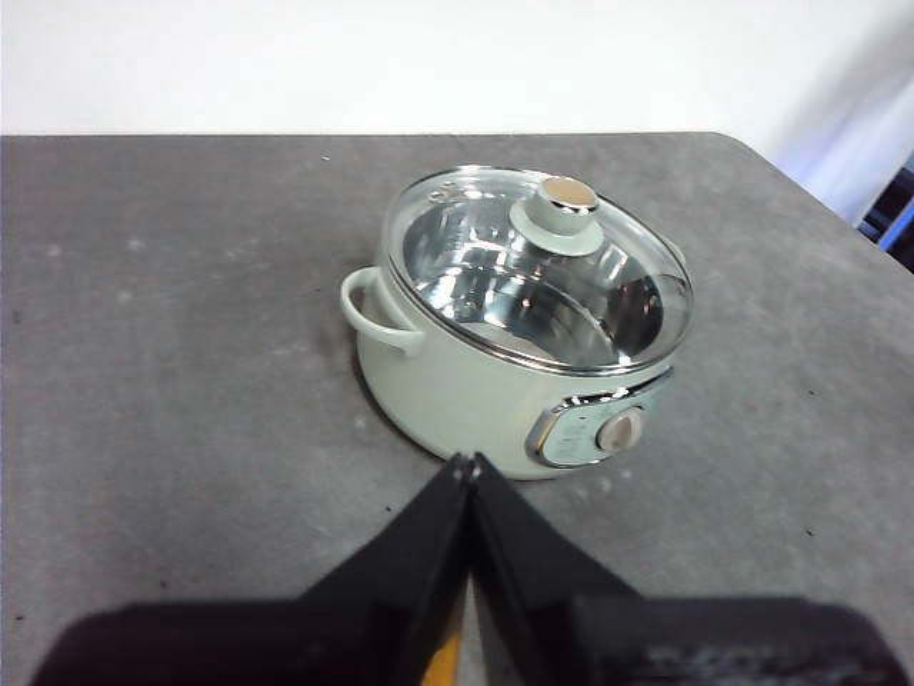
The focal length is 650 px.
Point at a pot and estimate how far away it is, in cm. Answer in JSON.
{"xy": [521, 317], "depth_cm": 58.1}
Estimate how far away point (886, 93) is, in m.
1.28
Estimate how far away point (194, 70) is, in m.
0.69
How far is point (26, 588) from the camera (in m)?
0.37
